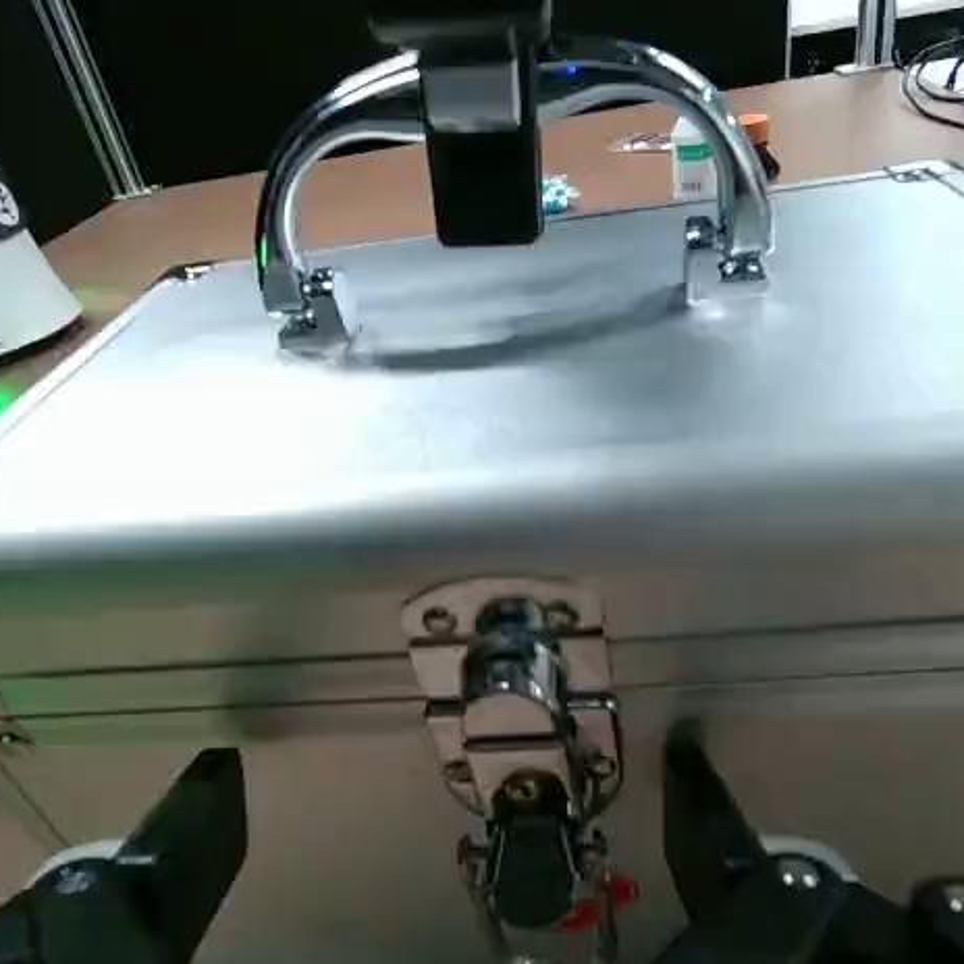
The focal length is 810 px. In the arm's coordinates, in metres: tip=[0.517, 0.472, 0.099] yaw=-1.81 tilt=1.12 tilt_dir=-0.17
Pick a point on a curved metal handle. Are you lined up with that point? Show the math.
Curved metal handle: at (595, 75)
Going straight down, the gripper lands at: (459, 767)
Error right in the picture ≈ 0.044 m
Error up in the picture ≈ 0.066 m
Picture right, in the arm's axes = (cos(yaw), sin(yaw)) = (cos(-1.81), sin(-1.81)) = (-0.237, -0.972)
Picture up, in the arm's axes = (-sin(yaw), cos(yaw)) = (0.972, -0.237)
Move = error right × picture right + error up × picture up = 0.044 × (-0.237, -0.972) + 0.066 × (0.972, -0.237) = (0.054, -0.058) m
Goal = tip + move = (0.517, 0.472) + (0.054, -0.058) = (0.571, 0.414) m
Length of the move = √(0.054² + (-0.058)²) = 0.079 m
Lined up (within 0.02 m)? 0.079 ≥ 0.02, so no
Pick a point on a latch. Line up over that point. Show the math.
Latch: at (507, 653)
Going straight down, the gripper lands at: (459, 767)
Error right in the picture ≈ 0.016 m
Error up in the picture ≈ -0.011 m (measured parallel to the ground, though from here the point appears above the landing spot)
Picture right, in the arm's axes = (cos(yaw), sin(yaw)) = (cos(-1.81), sin(-1.81)) = (-0.237, -0.972)
Picture up, in the arm's axes = (-sin(yaw), cos(yaw)) = (0.972, -0.237)
Move = error right × picture right + error up × picture up = 0.016 × (-0.237, -0.972) + (-0.011) × (0.972, -0.237) = (-0.014, -0.013) m
Goal = tip + move = (0.517, 0.472) + (-0.014, -0.013) = (0.503, 0.459) m
Length of the move = √((-0.014)² + (-0.013)²) = 0.019 m
Lined up already (within 0.02 m)? 0.019 < 0.02, so yes
